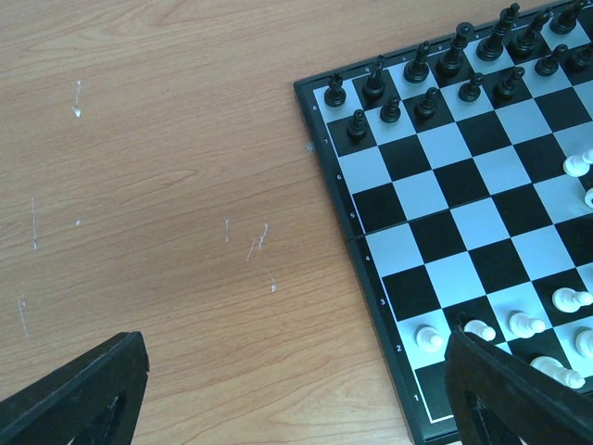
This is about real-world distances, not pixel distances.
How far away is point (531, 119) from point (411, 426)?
0.238 metres

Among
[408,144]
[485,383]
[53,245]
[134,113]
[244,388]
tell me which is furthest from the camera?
[134,113]

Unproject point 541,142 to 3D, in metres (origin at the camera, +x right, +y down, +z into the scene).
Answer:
(0.185, -0.061, 0.267)

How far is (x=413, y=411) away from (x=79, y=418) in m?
0.217

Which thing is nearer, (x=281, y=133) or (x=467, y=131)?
(x=467, y=131)

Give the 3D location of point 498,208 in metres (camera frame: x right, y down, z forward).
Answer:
(0.147, -0.012, 0.257)

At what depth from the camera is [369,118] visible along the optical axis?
287mm

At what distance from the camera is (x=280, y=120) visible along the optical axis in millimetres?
311

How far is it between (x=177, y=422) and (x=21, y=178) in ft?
0.821

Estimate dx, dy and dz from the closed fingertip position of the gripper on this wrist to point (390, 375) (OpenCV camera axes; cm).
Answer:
(6.4, 6.6, 14.6)

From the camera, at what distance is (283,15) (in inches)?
13.44

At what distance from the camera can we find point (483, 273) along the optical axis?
0.247 metres

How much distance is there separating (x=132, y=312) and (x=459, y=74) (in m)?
0.320

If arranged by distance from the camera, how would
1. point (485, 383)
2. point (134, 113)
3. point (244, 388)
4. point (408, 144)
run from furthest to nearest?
point (134, 113) → point (408, 144) → point (244, 388) → point (485, 383)

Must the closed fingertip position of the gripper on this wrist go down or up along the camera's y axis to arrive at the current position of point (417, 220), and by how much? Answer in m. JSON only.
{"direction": "up", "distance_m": 0.037}

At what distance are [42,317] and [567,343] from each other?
0.379 metres

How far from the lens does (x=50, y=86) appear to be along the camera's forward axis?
0.345m

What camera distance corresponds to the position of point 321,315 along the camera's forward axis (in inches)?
10.45

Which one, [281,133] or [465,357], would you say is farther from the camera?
[281,133]

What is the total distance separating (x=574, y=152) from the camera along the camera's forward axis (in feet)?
0.863

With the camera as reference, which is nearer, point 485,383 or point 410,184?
point 485,383

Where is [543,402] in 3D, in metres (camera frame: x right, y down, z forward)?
(0.041, 0.029, 0.059)

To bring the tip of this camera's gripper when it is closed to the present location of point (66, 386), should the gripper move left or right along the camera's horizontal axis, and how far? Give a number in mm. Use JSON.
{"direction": "left", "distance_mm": 41}

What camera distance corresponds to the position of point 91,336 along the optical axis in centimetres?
27.6

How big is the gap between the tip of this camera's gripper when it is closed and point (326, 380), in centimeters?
17.7

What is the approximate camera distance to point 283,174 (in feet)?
0.976

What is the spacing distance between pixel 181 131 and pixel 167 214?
0.251ft
